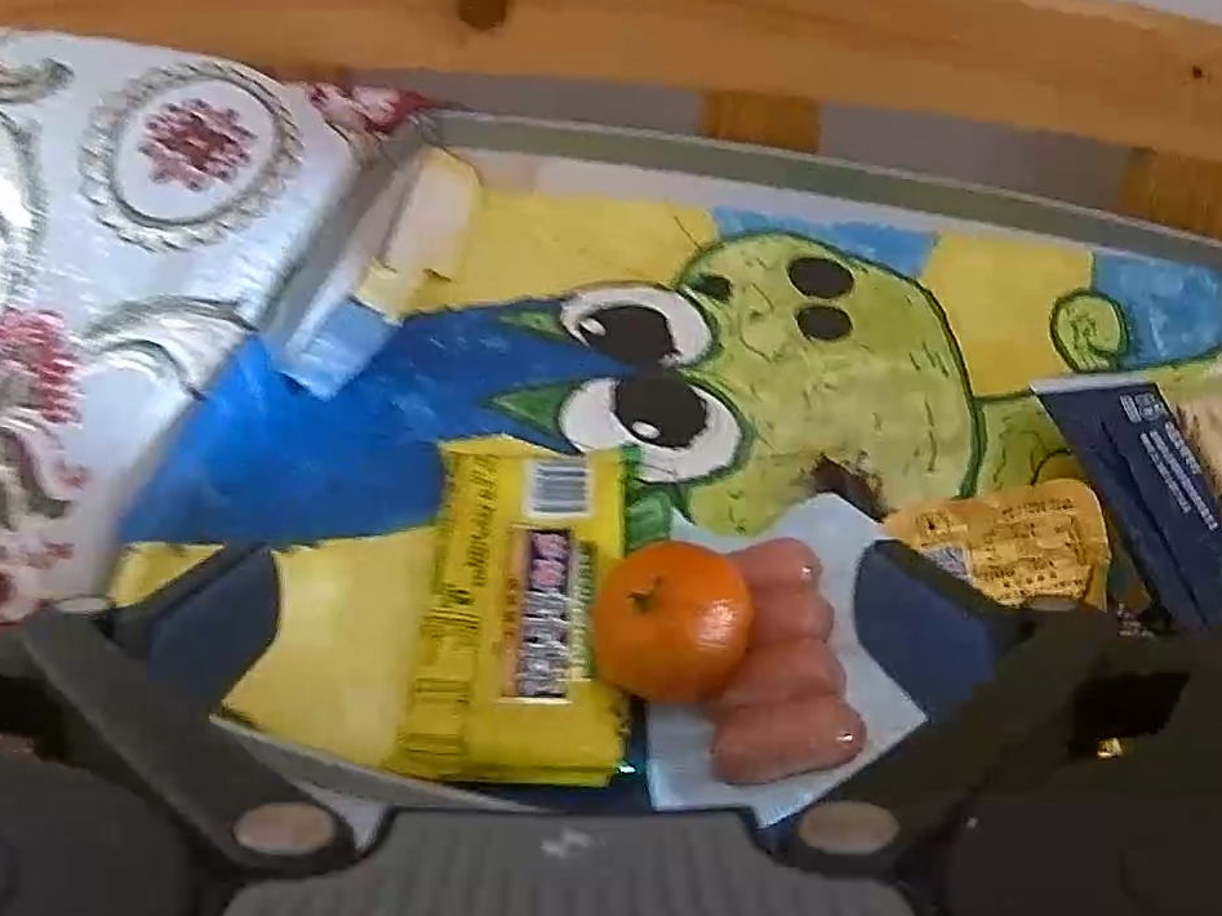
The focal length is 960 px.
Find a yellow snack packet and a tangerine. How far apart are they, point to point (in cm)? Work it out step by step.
Yellow snack packet: at (506, 694), depth ≈ 20.7 cm
Tangerine: at (671, 618), depth ≈ 20.1 cm
Offset in the image plane ≈ 4.2 cm
Depth offset = 20.7 - 20.1 = 0.6 cm
Total distance = √(offset in the image plane² + depth offset²) = √(4.2² + 0.6²) = 4.2 cm
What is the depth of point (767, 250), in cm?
35.0
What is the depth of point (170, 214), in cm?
26.5
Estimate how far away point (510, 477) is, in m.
0.259
